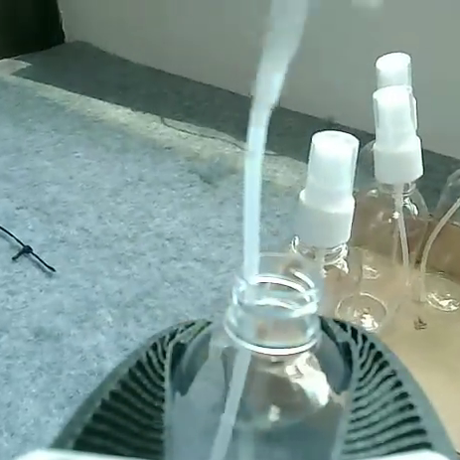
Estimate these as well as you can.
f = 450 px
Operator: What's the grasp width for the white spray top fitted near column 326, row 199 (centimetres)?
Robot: 1.8 cm
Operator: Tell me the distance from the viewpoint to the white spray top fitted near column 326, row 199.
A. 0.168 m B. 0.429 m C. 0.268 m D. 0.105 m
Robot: A. 0.168 m
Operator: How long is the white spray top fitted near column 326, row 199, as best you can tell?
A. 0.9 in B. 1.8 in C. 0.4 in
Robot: B. 1.8 in
